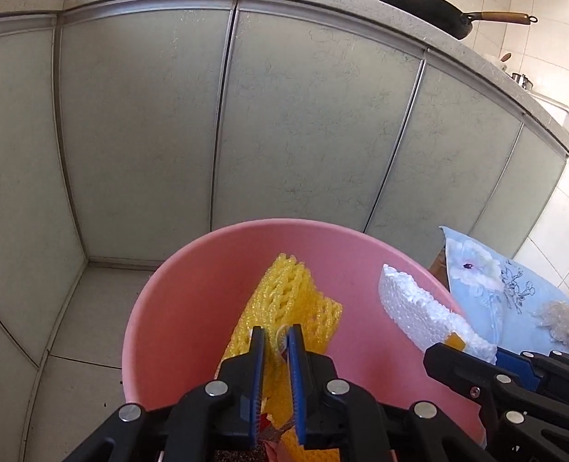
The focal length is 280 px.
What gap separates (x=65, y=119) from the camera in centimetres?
45.0

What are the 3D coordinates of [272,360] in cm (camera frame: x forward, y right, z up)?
(11.5, -0.5, -5.6)

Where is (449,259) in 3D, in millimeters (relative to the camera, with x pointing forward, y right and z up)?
(251, 167, -25)

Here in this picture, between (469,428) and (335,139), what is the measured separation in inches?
22.19

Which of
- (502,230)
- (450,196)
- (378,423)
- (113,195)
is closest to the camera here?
(378,423)

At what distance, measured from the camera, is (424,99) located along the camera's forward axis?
20.92 inches

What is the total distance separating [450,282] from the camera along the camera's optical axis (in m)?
0.224

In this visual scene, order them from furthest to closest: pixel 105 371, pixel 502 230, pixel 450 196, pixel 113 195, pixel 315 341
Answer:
pixel 502 230, pixel 450 196, pixel 113 195, pixel 105 371, pixel 315 341

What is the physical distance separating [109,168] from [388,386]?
25.87 inches

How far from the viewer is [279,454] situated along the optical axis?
19.0 centimetres

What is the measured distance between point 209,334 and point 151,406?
11.0cm

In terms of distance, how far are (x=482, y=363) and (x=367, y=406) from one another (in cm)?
6.9

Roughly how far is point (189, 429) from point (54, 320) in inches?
28.52

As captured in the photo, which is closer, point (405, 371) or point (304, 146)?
point (405, 371)

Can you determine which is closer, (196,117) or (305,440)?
(305,440)

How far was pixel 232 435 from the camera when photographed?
0.194 ft

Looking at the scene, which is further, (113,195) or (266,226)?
(113,195)

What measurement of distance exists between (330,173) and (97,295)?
0.684 m

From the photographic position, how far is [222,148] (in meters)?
0.565

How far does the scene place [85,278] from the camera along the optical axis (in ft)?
2.195

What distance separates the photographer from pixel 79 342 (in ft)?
1.704

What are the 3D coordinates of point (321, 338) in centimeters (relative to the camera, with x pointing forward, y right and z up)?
(13.2, 1.8, -5.3)

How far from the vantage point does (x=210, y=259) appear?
19.5 centimetres
